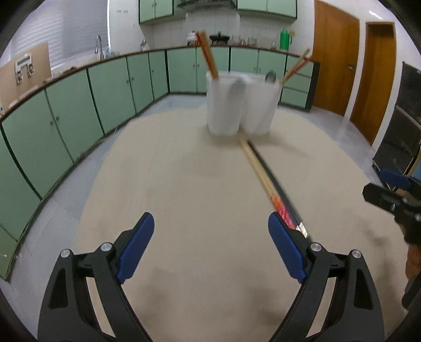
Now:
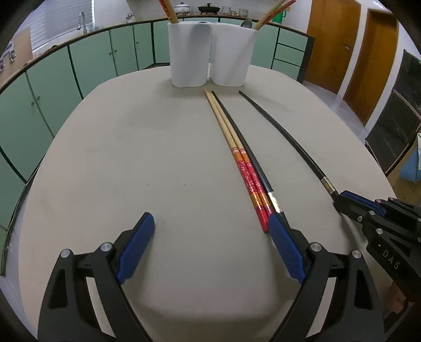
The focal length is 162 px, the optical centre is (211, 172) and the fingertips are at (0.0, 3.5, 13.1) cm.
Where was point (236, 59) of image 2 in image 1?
[265, 111]
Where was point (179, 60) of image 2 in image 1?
[218, 113]
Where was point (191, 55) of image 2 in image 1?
[229, 109]
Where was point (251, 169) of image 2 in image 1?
[286, 211]
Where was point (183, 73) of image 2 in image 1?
[221, 124]
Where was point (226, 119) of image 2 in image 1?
[263, 169]
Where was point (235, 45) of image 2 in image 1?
[264, 100]
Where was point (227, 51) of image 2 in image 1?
[257, 105]
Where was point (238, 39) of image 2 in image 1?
[267, 95]
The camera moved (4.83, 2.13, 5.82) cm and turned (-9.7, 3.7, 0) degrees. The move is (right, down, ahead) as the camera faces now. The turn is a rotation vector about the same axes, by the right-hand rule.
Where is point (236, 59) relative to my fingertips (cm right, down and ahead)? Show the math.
Same point in image 1: (265, 111)
Lens distortion: too large to triangulate
Depth ≈ 22.8 cm
Right of the camera ≈ 4.4 cm
Down from the camera ≈ -19.7 cm
Offset = (right, down, depth) − fingertips = (4.4, -19.7, 22.8) − (0.0, 3.5, 13.1) = (4.4, -23.2, 9.7) cm
Would closing now pinch that exact spot? no
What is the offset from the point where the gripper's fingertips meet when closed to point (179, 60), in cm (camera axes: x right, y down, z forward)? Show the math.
Same point in image 1: (218, 113)
Lens distortion: too large to triangulate
Depth ≈ 21.5 cm
Right of the camera ≈ -5.3 cm
Down from the camera ≈ -18.3 cm
Offset = (right, down, depth) − fingertips = (-5.3, -18.3, 21.5) − (0.0, 3.5, 13.1) = (-5.3, -21.8, 8.4) cm
Would closing now pinch that exact spot? no
